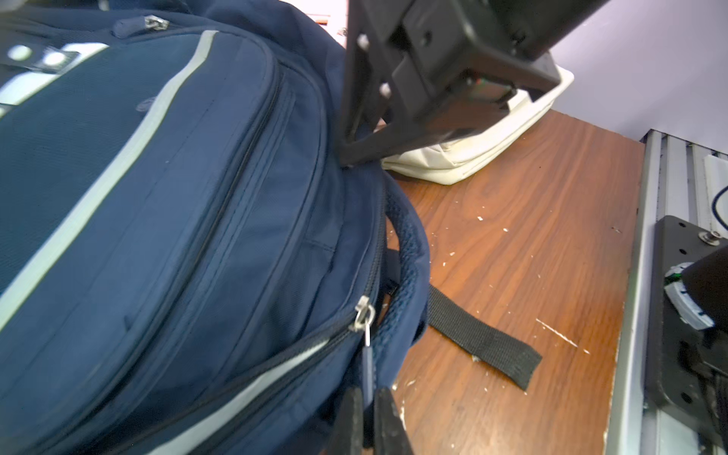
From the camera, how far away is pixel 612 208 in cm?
26.2

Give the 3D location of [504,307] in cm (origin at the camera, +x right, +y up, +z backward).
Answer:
(10.4, -5.2, -18.8)

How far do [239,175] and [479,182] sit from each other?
23.1cm

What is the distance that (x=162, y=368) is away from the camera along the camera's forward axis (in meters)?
0.086

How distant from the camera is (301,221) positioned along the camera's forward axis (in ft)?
0.401

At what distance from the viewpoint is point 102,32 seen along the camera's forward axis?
0.195 meters

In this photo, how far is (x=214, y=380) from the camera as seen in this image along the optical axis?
0.093 meters

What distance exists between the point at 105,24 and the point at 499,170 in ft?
1.216

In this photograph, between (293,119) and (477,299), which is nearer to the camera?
(293,119)

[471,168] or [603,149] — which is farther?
[603,149]

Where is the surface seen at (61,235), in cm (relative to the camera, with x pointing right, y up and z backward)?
(-11.4, -0.1, -9.6)

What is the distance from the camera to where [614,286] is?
0.682ft

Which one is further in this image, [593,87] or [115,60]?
[593,87]

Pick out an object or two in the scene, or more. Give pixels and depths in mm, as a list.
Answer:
- flat black webbing strap (480, 342): 170 mm
- silver metal zipper slider (362, 313): 108 mm

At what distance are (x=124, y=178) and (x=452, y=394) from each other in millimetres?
197

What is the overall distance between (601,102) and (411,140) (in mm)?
446

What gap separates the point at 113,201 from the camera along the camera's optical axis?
0.339ft

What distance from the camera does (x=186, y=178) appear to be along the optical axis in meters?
0.109
